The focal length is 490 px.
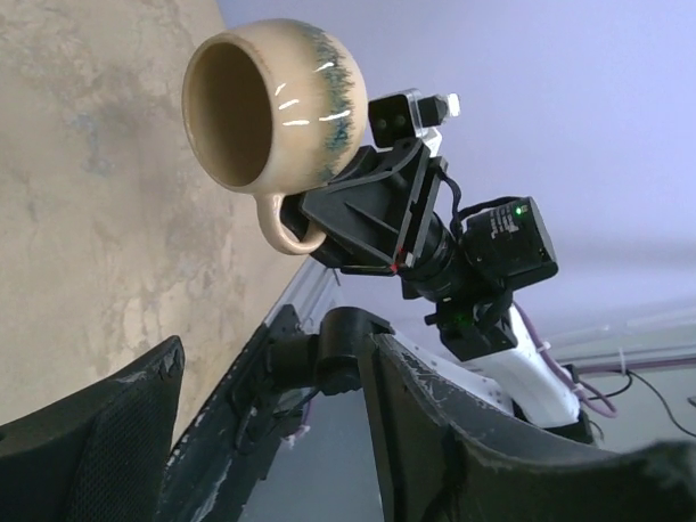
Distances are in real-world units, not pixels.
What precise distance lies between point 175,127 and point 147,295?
199 millimetres

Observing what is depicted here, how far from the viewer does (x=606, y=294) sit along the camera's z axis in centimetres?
80.7

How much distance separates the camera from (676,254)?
758mm

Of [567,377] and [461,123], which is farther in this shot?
[461,123]

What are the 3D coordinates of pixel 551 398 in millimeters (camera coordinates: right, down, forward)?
(219, 149, 546)

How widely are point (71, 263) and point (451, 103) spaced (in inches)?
12.81

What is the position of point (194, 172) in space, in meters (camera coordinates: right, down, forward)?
(-0.173, -0.099, 0.535)

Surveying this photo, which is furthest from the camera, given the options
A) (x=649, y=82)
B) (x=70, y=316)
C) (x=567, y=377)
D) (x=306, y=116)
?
(x=649, y=82)

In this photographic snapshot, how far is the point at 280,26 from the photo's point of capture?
26.1 centimetres

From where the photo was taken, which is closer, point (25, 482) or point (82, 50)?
point (25, 482)

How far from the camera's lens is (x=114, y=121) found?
0.430 metres

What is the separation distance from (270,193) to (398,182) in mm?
108

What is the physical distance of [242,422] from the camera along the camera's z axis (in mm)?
514

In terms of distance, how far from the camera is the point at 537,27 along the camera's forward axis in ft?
2.107

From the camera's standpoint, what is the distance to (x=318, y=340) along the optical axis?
22.65 inches

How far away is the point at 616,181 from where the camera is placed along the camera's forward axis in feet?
2.355

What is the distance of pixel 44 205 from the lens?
0.345 metres

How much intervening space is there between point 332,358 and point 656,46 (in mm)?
552

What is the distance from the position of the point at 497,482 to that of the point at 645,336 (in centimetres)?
89.8

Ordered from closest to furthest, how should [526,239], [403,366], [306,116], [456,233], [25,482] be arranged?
[25,482] < [403,366] < [306,116] < [526,239] < [456,233]

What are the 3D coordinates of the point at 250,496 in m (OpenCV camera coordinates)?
(-0.105, 0.249, 0.509)

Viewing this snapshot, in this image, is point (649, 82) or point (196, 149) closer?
point (196, 149)

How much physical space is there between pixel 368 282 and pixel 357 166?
0.516 metres
